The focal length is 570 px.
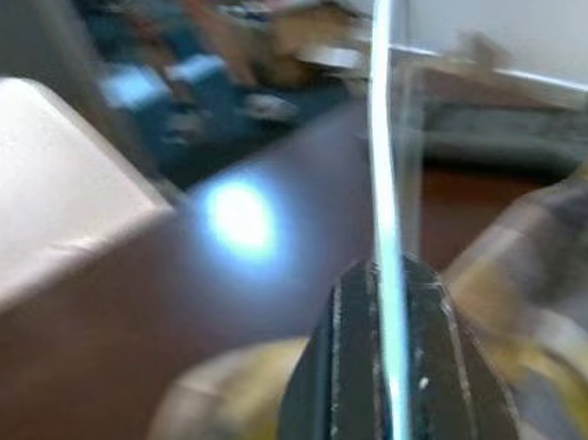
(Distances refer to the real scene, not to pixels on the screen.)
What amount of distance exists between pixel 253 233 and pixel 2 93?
72.4 centimetres

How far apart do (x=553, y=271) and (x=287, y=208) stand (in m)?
0.293

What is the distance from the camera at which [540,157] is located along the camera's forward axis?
446 millimetres

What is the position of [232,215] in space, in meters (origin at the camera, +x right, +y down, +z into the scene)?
(-0.059, -0.005, 0.573)

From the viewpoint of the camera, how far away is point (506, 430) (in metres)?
0.067

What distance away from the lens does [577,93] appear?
0.507 metres

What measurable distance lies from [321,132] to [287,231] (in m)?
0.178

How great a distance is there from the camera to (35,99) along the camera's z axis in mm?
1058

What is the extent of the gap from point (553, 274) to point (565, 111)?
0.226m

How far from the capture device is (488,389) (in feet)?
0.235

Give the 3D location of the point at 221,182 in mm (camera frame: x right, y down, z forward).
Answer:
(-78, -41, 634)

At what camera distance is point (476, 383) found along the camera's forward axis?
72 mm

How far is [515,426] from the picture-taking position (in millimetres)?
68

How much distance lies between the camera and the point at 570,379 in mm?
244

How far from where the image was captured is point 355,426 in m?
0.067

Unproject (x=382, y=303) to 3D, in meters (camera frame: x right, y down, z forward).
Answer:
(0.013, 0.012, 0.083)
